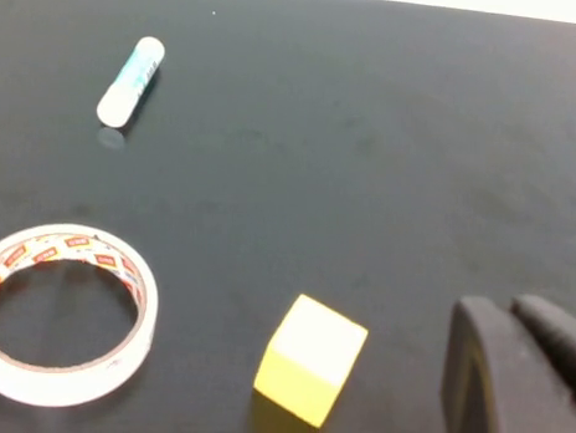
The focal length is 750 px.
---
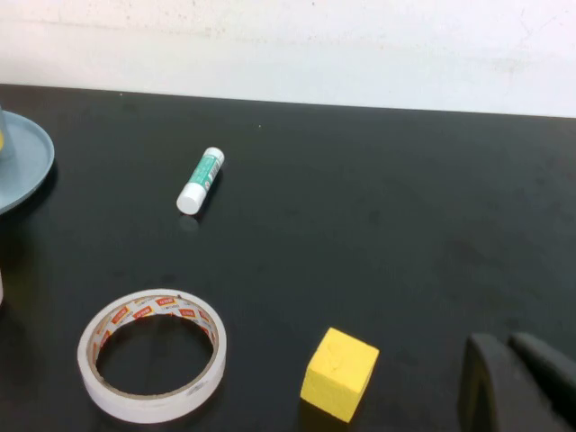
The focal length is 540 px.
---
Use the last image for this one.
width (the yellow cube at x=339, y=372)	0.04 m
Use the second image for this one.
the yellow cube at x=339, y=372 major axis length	0.05 m
